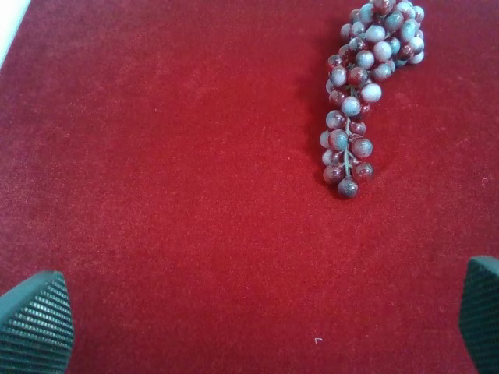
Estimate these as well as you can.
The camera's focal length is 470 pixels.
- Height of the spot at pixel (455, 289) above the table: 0 inches
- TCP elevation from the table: 9 inches
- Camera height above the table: 14 inches
